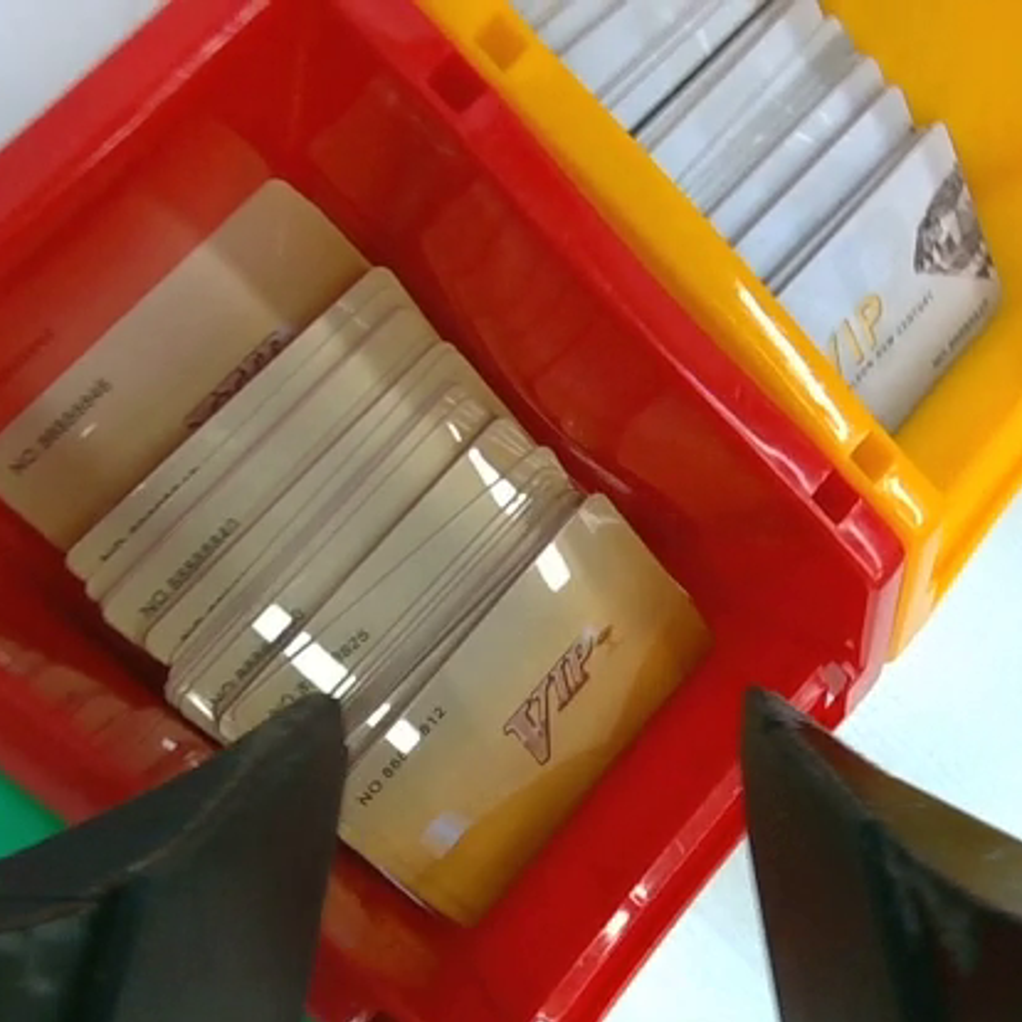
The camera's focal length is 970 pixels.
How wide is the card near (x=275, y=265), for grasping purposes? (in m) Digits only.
0.023

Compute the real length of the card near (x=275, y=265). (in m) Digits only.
0.086

